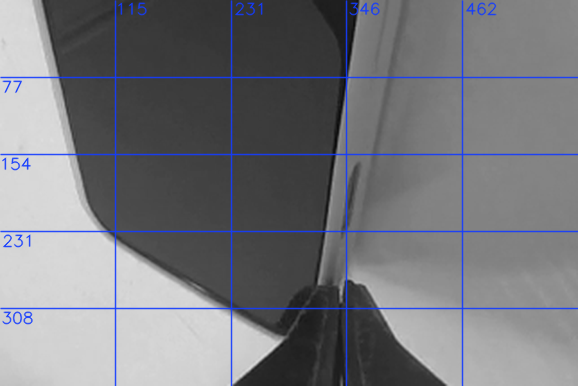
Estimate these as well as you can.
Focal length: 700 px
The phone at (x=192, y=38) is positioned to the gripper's left.
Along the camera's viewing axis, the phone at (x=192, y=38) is 5.3 in out.
